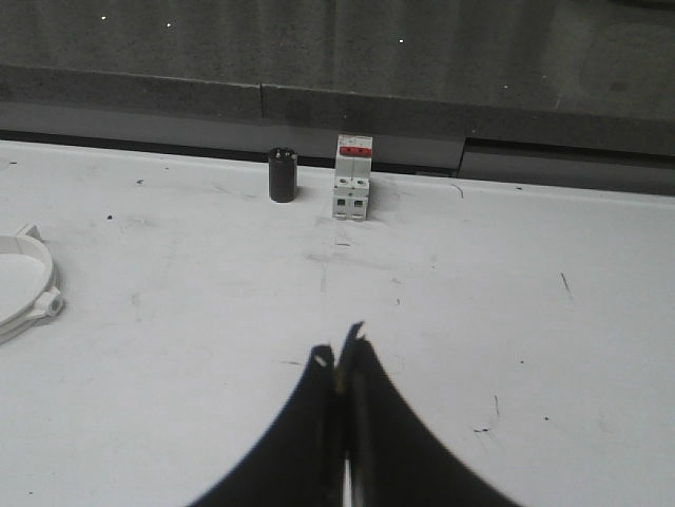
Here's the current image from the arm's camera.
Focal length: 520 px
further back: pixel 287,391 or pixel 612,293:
pixel 612,293
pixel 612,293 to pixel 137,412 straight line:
41 cm
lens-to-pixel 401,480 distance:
7 cm
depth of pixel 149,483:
33 cm
